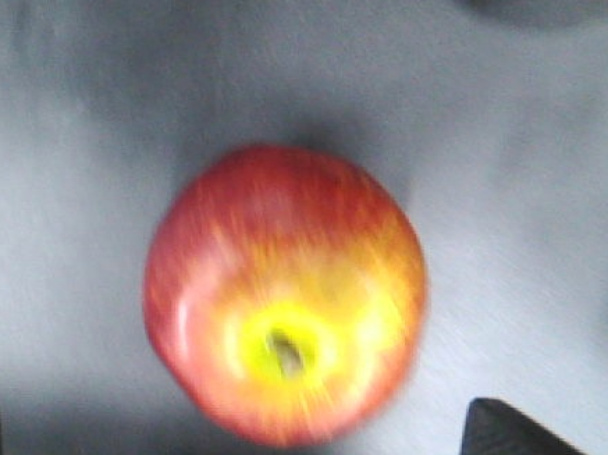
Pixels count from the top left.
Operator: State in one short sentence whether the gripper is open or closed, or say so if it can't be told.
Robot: It can't be told for sure, as only dark shapes show at the edges of the photo.
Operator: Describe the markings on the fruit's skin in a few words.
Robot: Yellow streaks blending into red
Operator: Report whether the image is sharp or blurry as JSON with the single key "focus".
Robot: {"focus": "blurry"}
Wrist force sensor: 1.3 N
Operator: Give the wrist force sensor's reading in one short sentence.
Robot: The wrist force sensor reads 1.3 N.
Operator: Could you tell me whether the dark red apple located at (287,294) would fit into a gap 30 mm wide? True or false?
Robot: False.
